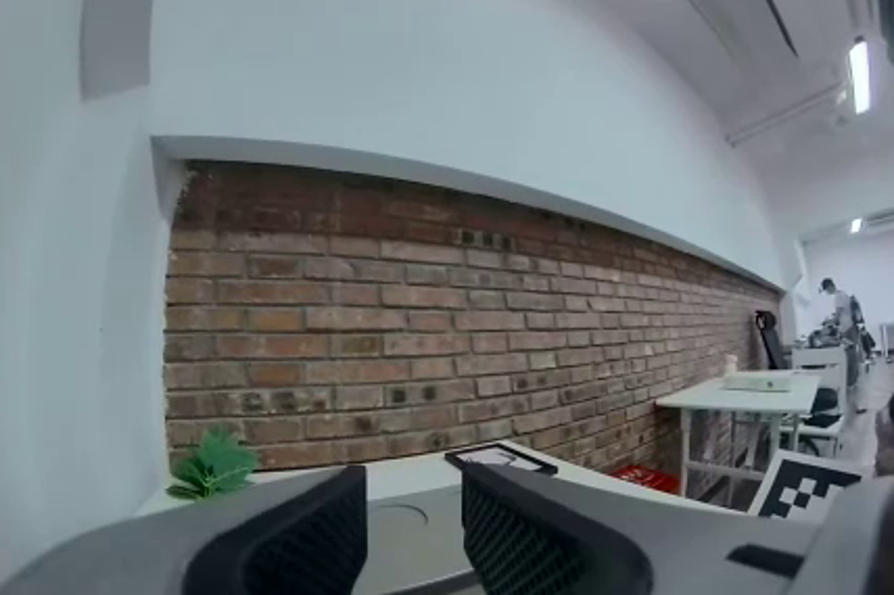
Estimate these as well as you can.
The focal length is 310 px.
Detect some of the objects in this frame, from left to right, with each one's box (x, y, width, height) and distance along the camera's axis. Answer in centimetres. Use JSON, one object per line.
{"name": "white table", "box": [136, 441, 580, 75], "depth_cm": 58.2}
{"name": "green leafy plant", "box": [167, 432, 90, 69], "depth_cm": 45.3}
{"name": "red plastic crate", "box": [612, 466, 67, 29], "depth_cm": 81.4}

